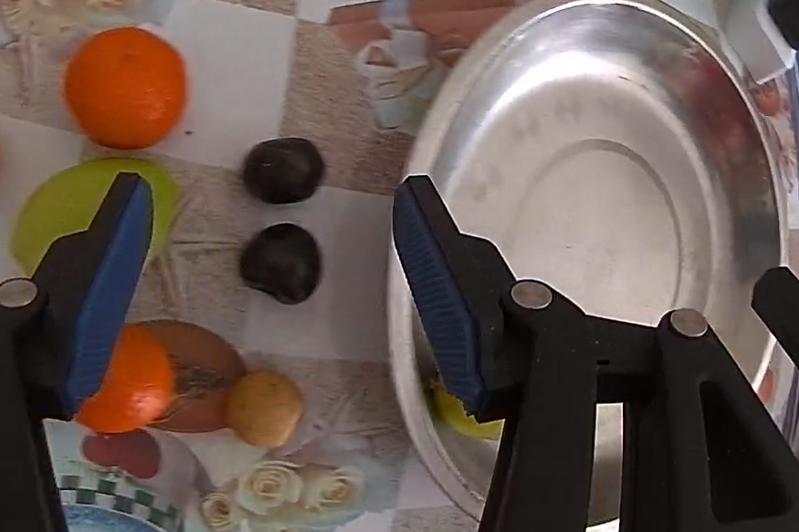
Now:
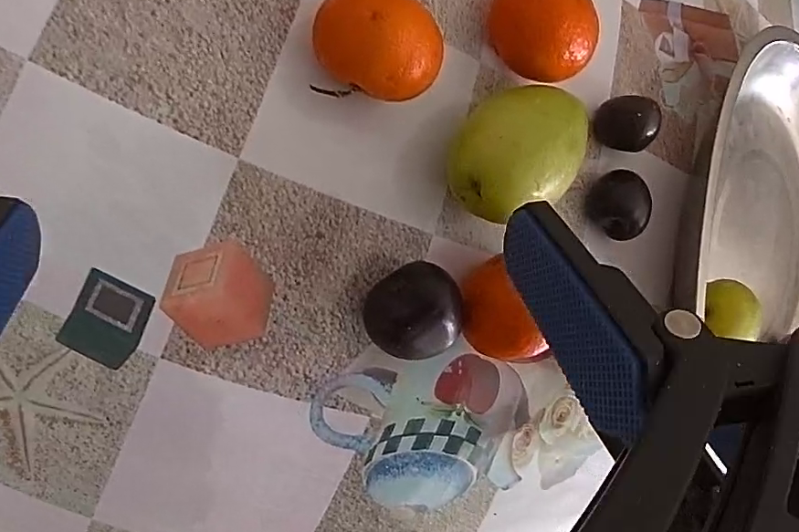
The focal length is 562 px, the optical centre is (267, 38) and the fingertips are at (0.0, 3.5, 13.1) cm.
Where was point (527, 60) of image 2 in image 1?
[93, 134]
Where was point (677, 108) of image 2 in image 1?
[403, 126]
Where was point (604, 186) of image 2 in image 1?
[257, 246]
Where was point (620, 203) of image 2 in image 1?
[277, 263]
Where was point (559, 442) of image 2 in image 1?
[276, 513]
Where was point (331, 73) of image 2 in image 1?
out of view
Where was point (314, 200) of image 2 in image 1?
out of view
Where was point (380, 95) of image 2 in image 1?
out of view
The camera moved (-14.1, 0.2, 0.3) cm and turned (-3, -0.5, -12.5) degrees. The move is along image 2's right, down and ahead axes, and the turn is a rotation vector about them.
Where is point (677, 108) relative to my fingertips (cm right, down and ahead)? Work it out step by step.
Same point in image 1: (403, 126)
Lens distortion: too large to triangulate
Depth ≈ 20.6 cm
Right of the camera ≈ 18.7 cm
Down from the camera ≈ 3.2 cm
From the fingertips = (right, down, depth) - fingertips = (18.7, 3.2, 20.6) - (0.0, 3.5, 13.1) = (18.7, -0.3, 7.5) cm
Between the fingers? no
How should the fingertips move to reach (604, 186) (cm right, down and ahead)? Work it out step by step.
Same point in image 1: (257, 246)
Lens distortion: too large to triangulate
Depth ≈ 17.2 cm
Right of the camera ≈ 12.2 cm
Down from the camera ≈ 5.4 cm
From the fingertips = (right, down, depth) - fingertips = (12.2, 5.4, 17.2) - (0.0, 3.5, 13.1) = (12.2, 1.9, 4.1) cm
Between the fingers? no
